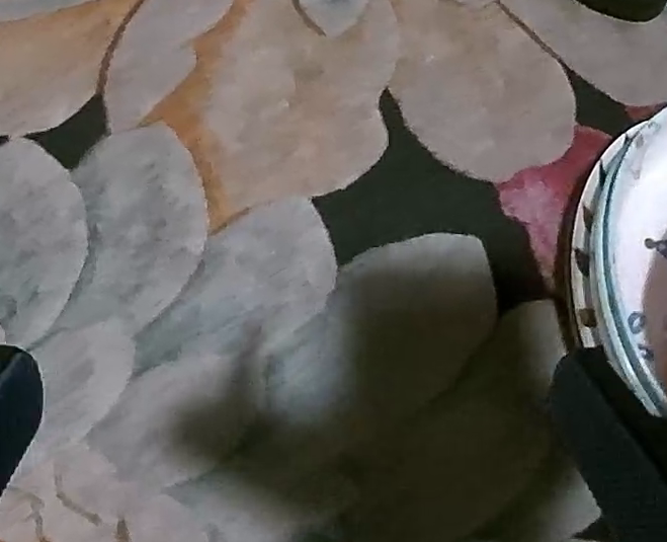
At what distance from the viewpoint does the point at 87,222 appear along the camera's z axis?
27.0 centimetres

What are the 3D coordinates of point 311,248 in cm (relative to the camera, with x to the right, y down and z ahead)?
(-1.0, -1.0, 27.9)

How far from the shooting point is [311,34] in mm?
318

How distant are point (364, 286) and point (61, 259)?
13.7 cm

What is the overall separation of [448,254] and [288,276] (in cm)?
7.4

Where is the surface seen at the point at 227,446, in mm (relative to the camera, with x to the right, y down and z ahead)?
(-43, 73, 247)

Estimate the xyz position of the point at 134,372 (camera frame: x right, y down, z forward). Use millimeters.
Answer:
(-83, 44, 252)

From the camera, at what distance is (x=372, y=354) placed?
0.267 meters

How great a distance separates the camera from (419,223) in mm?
290

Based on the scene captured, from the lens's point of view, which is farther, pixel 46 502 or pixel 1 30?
pixel 1 30

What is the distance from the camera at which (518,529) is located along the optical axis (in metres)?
0.248

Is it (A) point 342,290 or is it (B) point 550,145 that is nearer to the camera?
(A) point 342,290

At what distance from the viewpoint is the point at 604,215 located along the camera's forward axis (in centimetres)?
24.7

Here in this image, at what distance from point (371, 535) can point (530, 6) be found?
308 mm

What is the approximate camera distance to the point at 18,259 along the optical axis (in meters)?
0.260

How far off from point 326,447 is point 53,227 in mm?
156

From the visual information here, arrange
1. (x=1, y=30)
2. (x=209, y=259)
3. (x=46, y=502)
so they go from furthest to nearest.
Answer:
(x=1, y=30), (x=209, y=259), (x=46, y=502)

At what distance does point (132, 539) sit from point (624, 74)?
0.362m

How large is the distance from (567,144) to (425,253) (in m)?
0.107

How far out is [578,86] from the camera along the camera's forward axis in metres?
0.330

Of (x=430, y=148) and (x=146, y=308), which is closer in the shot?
(x=146, y=308)

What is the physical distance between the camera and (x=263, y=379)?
25.8 centimetres

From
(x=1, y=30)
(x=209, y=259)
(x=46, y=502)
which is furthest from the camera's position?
(x=1, y=30)
